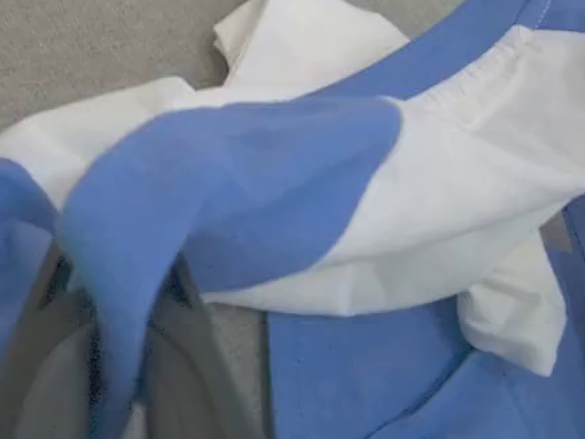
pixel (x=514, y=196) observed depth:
25 cm
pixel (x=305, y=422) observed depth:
24 cm
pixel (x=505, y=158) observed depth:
25 cm
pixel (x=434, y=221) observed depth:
23 cm
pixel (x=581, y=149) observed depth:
27 cm
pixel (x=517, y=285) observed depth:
29 cm
